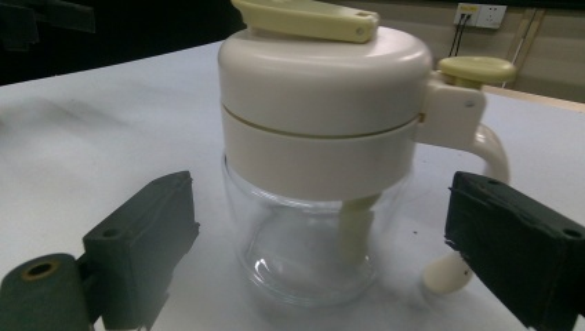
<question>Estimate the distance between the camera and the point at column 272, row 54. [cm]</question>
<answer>9.0 centimeters</answer>
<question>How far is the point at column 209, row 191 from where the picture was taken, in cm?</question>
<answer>21.9 centimeters</answer>
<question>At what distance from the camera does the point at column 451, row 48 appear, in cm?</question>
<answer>131.5 centimeters</answer>
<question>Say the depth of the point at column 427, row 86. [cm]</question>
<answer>9.8 centimeters</answer>
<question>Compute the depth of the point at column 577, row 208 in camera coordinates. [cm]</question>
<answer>20.2 centimeters</answer>
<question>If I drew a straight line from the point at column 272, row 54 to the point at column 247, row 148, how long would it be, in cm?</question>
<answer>3.3 centimeters</answer>
